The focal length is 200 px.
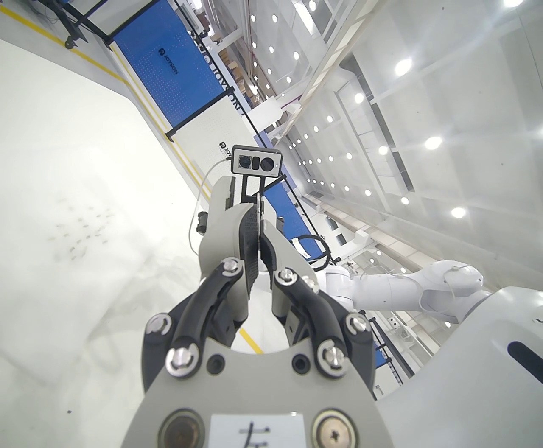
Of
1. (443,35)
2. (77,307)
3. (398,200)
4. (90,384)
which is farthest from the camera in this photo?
(398,200)

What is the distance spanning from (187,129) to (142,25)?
1.341m

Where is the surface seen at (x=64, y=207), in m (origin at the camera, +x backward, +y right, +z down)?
(-0.233, -0.242, -0.020)

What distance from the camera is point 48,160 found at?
0.239 metres

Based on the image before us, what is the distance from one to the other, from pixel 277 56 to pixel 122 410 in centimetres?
785.8

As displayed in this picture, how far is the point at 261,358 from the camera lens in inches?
2.39

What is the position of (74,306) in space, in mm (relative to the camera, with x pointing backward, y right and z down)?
(-193, -192, 84)

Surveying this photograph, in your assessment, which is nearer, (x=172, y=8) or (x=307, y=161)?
(x=172, y=8)

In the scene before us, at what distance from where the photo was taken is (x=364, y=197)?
6.686 m

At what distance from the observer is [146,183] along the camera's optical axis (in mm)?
442

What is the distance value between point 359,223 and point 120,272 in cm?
752.0

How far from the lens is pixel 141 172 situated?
44.5 centimetres

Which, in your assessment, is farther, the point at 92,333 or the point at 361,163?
the point at 361,163

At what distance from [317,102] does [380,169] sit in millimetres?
2846

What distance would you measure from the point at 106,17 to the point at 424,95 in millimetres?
5127

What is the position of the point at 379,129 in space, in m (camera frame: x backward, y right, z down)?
(-4.971, 2.894, -2.380)

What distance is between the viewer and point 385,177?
545.9 centimetres

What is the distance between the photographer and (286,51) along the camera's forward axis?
5594mm

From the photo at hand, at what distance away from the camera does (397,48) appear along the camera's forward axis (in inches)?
139.22

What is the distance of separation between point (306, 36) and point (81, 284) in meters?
6.491

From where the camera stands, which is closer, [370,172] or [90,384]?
[90,384]

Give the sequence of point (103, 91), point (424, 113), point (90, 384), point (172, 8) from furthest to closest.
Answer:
point (424, 113), point (172, 8), point (103, 91), point (90, 384)

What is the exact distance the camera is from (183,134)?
2.824m
